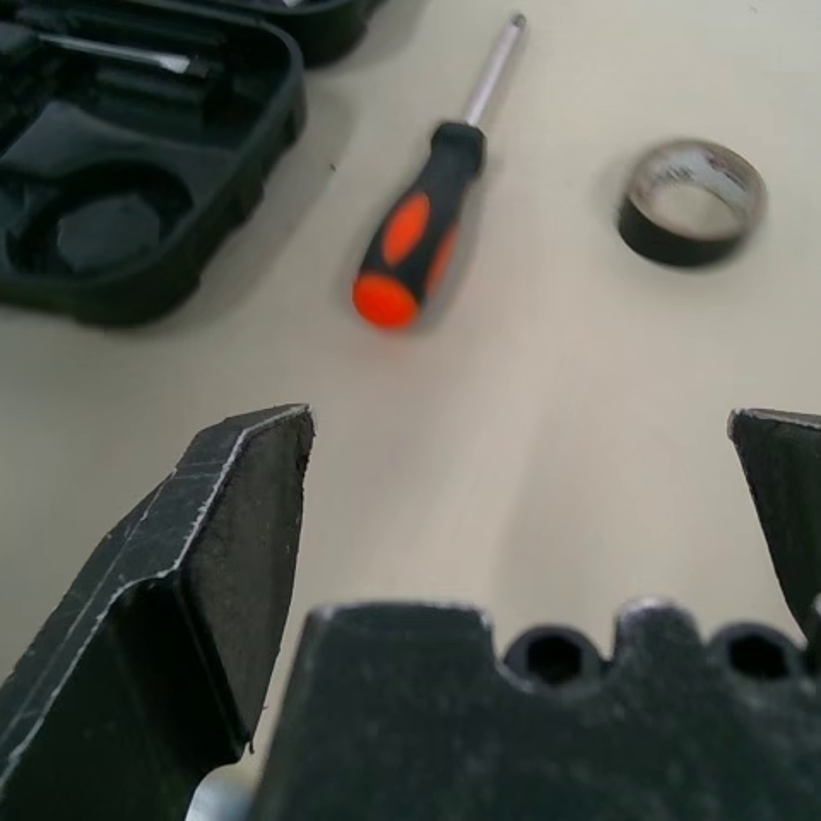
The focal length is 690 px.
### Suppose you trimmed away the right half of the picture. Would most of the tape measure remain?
no

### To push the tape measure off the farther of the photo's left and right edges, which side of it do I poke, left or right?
right

